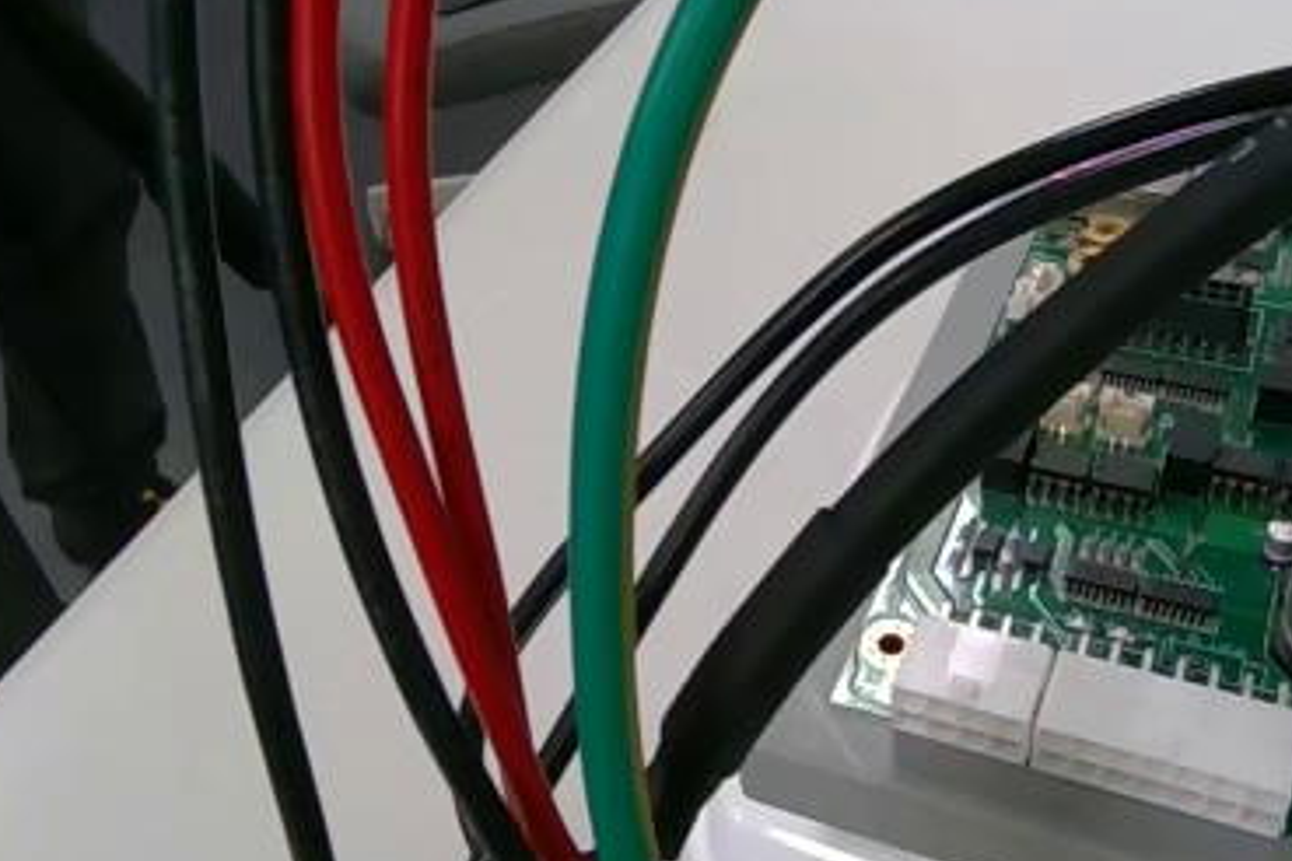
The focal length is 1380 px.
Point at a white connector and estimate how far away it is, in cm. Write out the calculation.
Location: (943, 680)
Edge pixels: (901, 669), (1036, 704)
Span in pixels = sqrt((1036 - 901)^2 + (704 - 669)^2) = 139 px
Real span: about 1.8 cm
Distance = focal length * real span / span in pixels = 1380 * 1.8 / 139 = 17.9 cm
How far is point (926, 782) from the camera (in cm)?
17.8
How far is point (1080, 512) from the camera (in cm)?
21.1
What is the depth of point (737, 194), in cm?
55.6
